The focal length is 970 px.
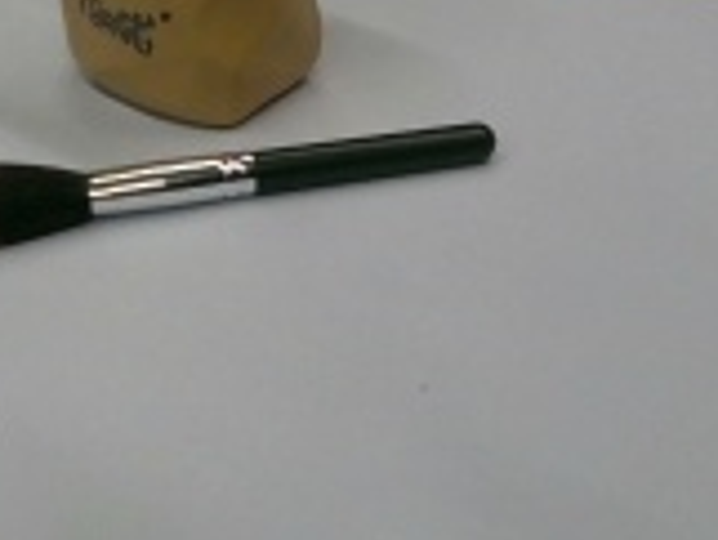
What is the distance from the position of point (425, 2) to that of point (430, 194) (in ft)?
0.436

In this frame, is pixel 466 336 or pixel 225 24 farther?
pixel 225 24

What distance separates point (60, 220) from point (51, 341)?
39mm

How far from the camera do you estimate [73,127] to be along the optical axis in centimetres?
30.2

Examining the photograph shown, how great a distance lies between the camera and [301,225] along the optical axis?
0.267 m

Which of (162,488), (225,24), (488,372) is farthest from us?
(225,24)

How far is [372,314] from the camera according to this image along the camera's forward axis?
24.1cm

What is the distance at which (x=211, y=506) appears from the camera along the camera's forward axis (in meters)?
0.197

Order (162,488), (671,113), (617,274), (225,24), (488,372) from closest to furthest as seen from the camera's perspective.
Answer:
(162,488) → (488,372) → (617,274) → (225,24) → (671,113)

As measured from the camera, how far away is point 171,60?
28.4cm

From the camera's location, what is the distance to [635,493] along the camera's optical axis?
0.665 feet

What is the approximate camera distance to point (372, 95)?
1.057 ft

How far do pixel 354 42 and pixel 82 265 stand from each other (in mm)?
148

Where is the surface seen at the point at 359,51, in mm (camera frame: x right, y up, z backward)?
(0, 79, -346)

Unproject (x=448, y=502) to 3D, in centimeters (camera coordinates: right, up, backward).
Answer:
(1.8, -4.7, -20.0)

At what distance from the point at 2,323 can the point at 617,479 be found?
14.6 cm

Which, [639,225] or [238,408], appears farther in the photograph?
[639,225]

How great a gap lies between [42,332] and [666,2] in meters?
0.283

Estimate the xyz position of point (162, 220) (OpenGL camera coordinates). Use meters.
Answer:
(-0.054, 0.014, -0.267)

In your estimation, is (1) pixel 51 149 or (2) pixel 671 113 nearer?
(1) pixel 51 149

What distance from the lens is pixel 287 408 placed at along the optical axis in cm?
21.7

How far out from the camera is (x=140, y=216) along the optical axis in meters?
0.267

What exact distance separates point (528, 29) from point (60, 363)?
0.737 feet
